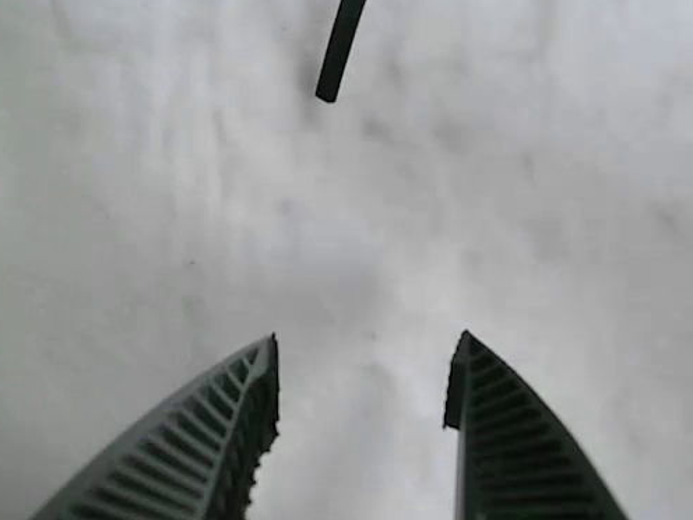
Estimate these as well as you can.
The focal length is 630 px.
Question: depth from camera for point [612, 417]
Tell me briefly.
Answer: 141mm or so.

Question: Which object, point [159, 431] or point [74, 231], has more distance to the camera? Tell me briefly.
Answer: The farther one is point [74, 231].

Question: How do point [264, 3] and point [52, 428] compare, which is closer to the camera? Tell me briefly.
Answer: Pretty sure it's point [264, 3].

Question: please estimate depth for point [355, 354]
Tell me briefly.
Answer: I'd say 143mm.

Question: In this picture, how far from the camera is point [405, 37]? Tell me briefly.
Answer: It's roughly 130mm from the lens.

